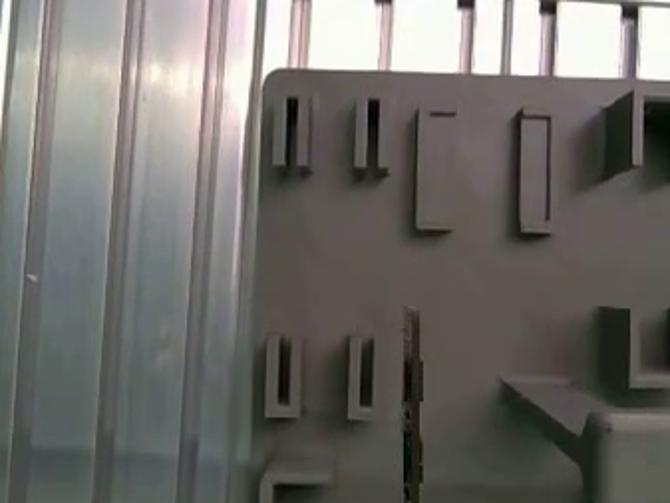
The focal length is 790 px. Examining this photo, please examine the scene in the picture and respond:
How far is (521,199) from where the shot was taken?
0.355 meters

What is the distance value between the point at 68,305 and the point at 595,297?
0.246 m

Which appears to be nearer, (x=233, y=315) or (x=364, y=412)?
(x=364, y=412)

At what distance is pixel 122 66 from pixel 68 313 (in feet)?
0.390

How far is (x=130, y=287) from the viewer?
1.221 feet

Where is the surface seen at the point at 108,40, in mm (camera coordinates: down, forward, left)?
(-100, 376, 107)

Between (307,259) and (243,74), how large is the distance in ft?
0.305

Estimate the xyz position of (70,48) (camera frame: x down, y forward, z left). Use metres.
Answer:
(-0.096, 0.376, 0.125)

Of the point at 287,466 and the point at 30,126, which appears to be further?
the point at 30,126

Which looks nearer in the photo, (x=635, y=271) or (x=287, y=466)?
(x=287, y=466)

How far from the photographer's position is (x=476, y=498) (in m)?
0.362

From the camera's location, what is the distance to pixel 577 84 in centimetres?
36.5

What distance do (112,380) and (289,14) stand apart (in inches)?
7.54

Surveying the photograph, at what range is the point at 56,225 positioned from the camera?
1.226 ft

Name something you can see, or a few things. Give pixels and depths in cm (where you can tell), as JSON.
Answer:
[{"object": "fixture", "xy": [559, 303], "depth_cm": 36.2}, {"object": "ribbed metal desk", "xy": [82, 265], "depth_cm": 37.3}, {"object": "ram", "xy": [410, 442]}]

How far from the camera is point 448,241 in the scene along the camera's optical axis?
1.194 ft

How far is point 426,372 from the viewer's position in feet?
1.192

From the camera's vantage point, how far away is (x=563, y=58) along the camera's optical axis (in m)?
0.372
